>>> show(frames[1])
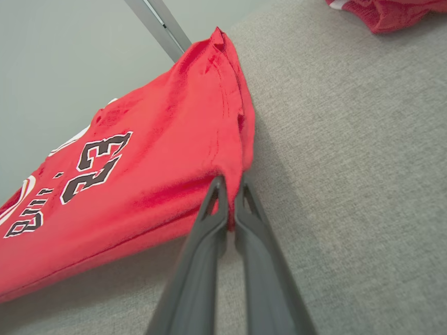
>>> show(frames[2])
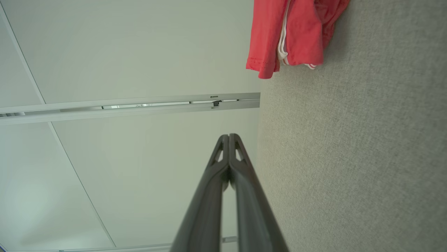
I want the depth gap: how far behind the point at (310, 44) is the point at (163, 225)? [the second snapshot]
93.6 cm
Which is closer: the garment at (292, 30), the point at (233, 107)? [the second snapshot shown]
The garment at (292, 30)
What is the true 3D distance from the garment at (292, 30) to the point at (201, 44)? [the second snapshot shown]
61.0 cm
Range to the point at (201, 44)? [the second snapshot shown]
71.0 cm
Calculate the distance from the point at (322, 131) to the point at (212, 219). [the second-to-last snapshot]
11.6 cm
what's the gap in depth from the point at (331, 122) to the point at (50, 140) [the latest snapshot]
60.3 cm
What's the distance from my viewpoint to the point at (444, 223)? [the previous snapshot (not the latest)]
11.1 cm
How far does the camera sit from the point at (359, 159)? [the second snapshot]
15.7 cm
